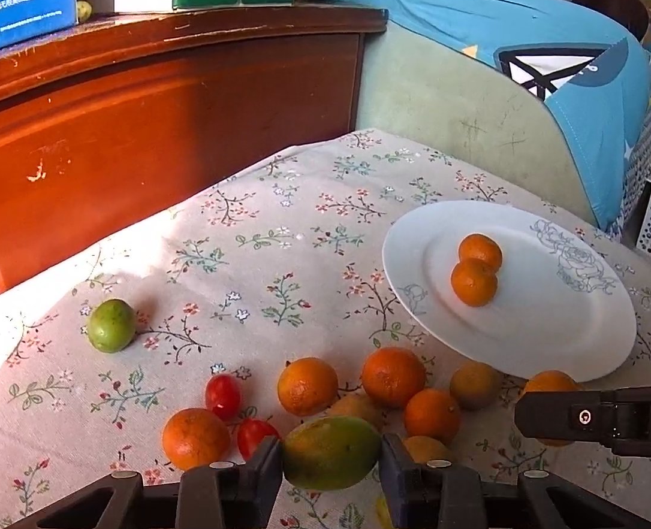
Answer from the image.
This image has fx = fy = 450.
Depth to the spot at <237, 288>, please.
From where the picture was taken, the spot at <237, 288> is about 30.2 centimetres away.
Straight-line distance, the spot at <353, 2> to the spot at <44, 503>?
The 3D distance between the spot at <353, 2> and the spot at <44, 503> comes to 57.4 centimetres.
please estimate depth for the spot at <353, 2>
The distance between the lens and the spot at <353, 2> is 49.1 centimetres.
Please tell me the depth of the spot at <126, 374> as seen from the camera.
The spot at <126, 374> lies at roughly 23.5 centimetres from the camera.
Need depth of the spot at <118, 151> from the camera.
The spot at <118, 151> is at a depth of 33.0 centimetres.
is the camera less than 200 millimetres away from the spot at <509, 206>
no
